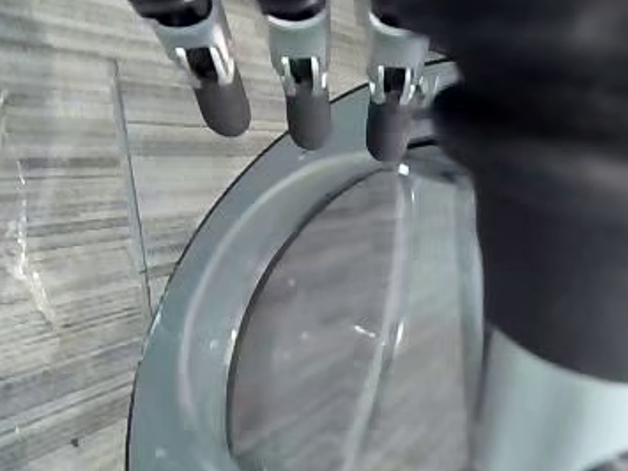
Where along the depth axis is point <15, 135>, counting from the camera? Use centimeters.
Around 58.2 cm
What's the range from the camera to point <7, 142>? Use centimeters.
Around 57.6 cm
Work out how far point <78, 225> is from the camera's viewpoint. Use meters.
Around 0.633 m
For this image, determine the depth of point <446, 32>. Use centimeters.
Around 6.0 cm
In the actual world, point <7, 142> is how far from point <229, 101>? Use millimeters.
Around 490 mm
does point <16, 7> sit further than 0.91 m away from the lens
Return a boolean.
False
